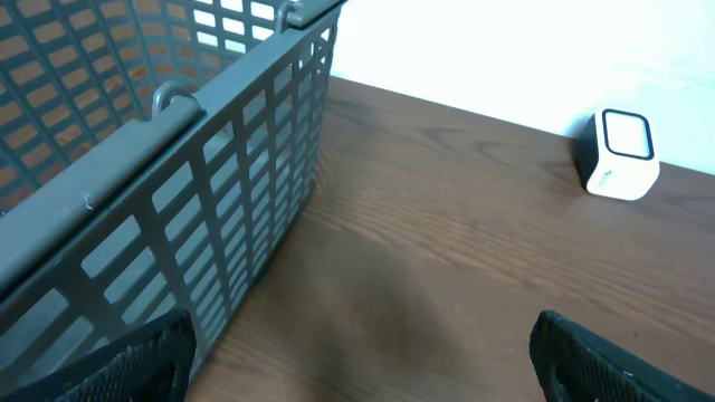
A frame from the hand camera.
Would you need to slide right to line up with the basket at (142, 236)? No
The basket: still ahead of the fingertips after they advance 8 centimeters in the direction they face? No
